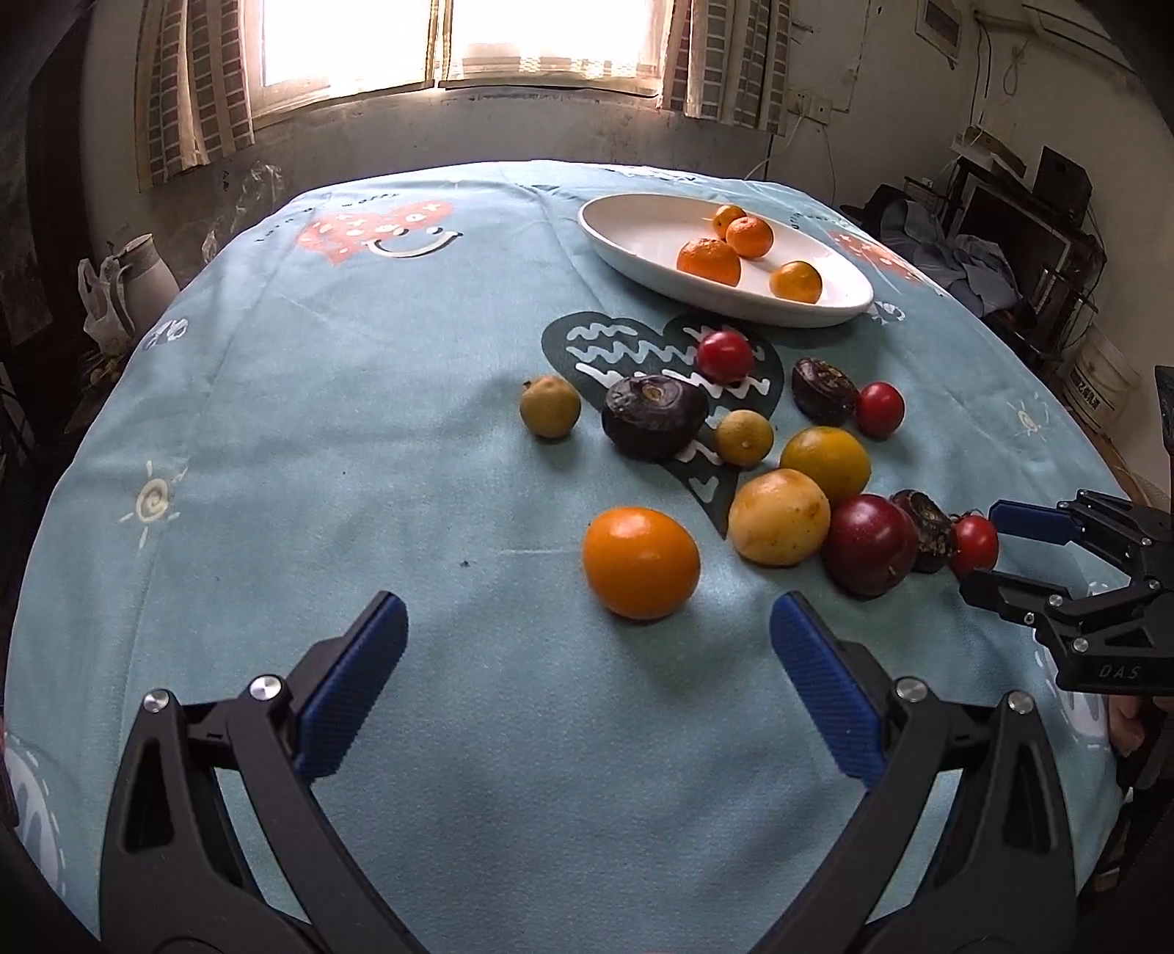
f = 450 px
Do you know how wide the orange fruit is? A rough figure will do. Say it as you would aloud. four centimetres
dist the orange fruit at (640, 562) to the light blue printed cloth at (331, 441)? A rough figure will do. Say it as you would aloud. fourteen centimetres
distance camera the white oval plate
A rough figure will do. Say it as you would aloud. thirty-seven centimetres
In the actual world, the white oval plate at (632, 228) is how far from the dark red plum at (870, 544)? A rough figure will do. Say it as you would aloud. thirty-four centimetres
